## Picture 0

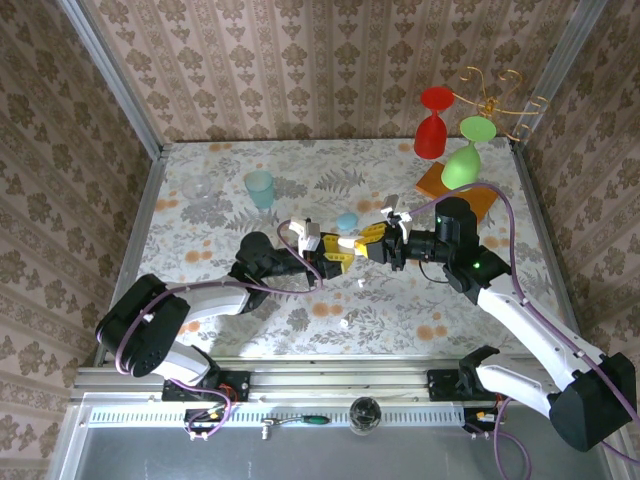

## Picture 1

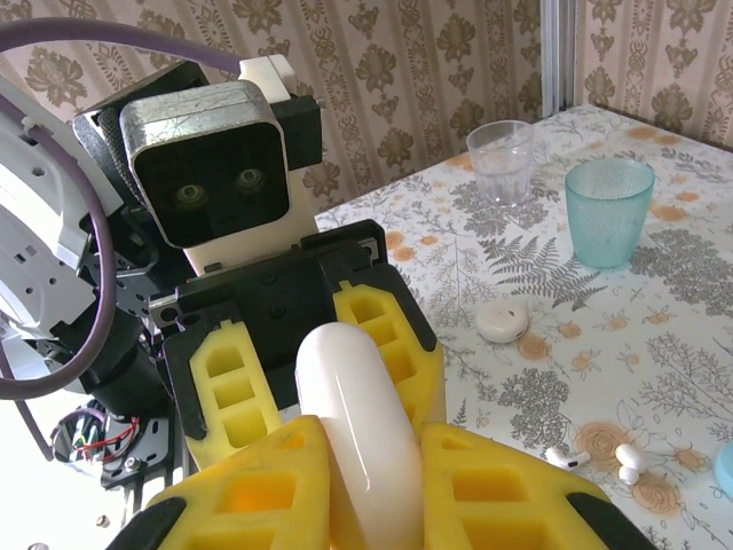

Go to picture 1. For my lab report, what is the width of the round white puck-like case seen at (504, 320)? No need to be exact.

For the round white puck-like case seen at (504, 320), the width is 49 millimeters.

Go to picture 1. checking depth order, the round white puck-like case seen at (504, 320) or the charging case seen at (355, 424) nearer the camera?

For the round white puck-like case seen at (504, 320) versus the charging case seen at (355, 424), closer to the camera is the charging case.

